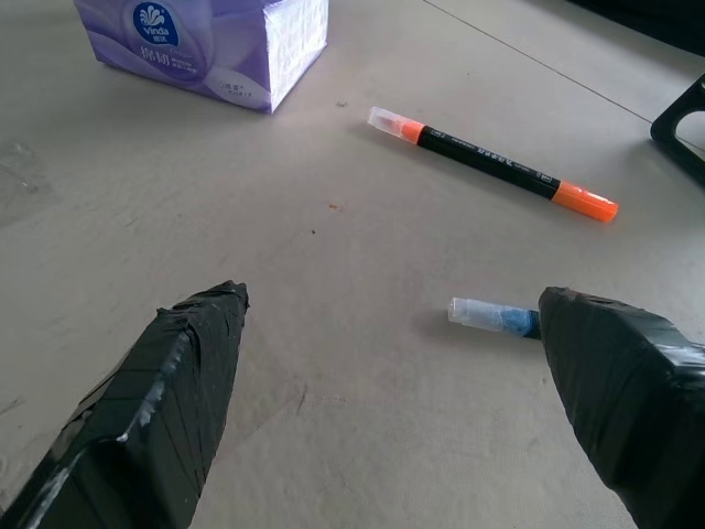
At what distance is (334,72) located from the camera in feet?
0.952

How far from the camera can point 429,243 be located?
0.209 m

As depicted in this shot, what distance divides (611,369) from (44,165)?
0.253m

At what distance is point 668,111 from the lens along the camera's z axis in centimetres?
26.6

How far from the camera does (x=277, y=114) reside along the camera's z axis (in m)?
0.259

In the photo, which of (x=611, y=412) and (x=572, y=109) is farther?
(x=572, y=109)

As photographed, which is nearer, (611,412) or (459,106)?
(611,412)

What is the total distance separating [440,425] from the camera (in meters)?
0.159

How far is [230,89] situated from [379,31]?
14.1cm

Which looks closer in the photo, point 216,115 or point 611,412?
point 611,412

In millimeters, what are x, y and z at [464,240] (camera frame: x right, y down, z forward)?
(56, -12, 212)

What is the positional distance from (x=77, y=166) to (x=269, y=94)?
0.109 m

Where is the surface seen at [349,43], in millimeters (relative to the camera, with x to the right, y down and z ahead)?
(0, -161, 313)

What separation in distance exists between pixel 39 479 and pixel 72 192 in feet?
0.638

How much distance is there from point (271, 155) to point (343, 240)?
70 mm

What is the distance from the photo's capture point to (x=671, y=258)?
21.5 centimetres

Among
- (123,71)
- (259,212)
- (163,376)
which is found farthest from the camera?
(123,71)

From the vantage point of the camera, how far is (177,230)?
0.657 ft

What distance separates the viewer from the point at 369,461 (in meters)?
0.149

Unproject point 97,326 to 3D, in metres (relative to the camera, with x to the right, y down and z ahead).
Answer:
(-0.099, 0.024, 0.169)

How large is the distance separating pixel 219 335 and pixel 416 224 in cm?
14.8

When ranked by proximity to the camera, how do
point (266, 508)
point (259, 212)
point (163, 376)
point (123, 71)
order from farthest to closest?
point (123, 71)
point (259, 212)
point (266, 508)
point (163, 376)

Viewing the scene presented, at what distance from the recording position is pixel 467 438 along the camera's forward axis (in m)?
0.157
